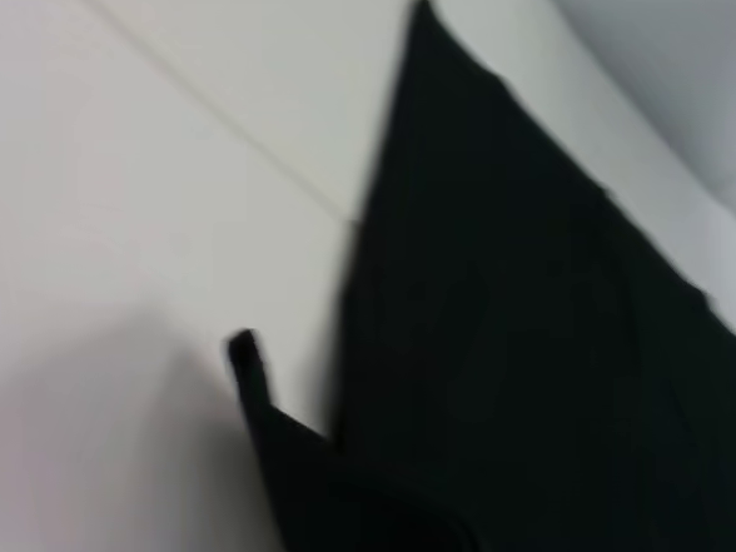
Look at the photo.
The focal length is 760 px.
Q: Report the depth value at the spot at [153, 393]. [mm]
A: 268 mm
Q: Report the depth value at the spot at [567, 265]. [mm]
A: 573 mm
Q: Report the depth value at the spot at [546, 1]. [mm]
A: 895 mm
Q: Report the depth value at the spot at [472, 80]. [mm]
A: 601 mm
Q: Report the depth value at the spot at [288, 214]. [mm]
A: 371 mm
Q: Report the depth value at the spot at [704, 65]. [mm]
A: 940 mm
